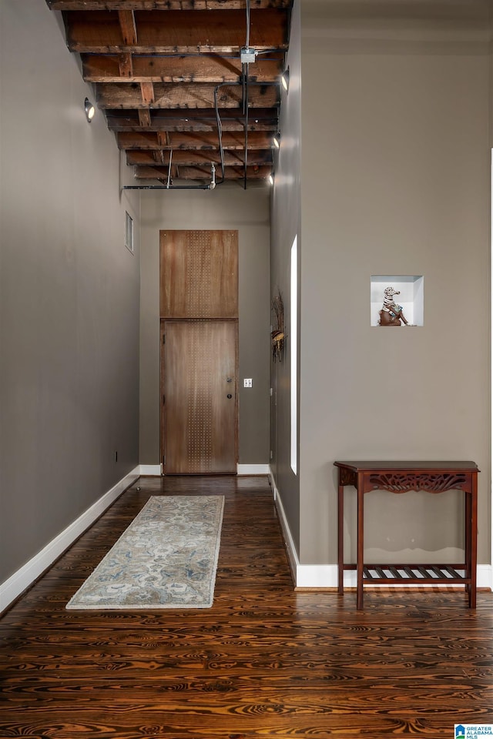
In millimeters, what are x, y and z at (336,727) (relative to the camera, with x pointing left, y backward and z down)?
(-300, -1611, 1197)

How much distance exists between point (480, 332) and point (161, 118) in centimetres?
347

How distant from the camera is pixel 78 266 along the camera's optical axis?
3.59 m

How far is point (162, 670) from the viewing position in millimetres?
1917

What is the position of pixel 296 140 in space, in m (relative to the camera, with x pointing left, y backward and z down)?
(-0.30, -2.90, -1.38)

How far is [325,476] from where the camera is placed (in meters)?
2.69

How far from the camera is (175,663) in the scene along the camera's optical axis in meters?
1.96

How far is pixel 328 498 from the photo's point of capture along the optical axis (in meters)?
2.69

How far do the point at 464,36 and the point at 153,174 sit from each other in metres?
3.77

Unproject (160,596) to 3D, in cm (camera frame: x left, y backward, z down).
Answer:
(46, -255, 120)

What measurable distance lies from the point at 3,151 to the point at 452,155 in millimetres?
2400

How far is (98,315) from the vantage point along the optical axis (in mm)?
4129

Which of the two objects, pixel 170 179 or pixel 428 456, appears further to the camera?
pixel 170 179

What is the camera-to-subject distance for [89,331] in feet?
12.7

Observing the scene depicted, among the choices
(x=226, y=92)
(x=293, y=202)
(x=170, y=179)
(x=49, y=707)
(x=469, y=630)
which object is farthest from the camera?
(x=170, y=179)

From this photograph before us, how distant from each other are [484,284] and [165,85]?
315 centimetres

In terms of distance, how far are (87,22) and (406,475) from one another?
145 inches

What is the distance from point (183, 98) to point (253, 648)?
4.11 metres

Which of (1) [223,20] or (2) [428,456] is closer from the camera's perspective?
(2) [428,456]

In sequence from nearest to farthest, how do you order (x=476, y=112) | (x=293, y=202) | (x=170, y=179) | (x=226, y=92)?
(x=476, y=112), (x=293, y=202), (x=226, y=92), (x=170, y=179)

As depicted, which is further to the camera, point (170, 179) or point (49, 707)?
point (170, 179)

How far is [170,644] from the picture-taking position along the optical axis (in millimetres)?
2104

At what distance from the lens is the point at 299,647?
2.09 m
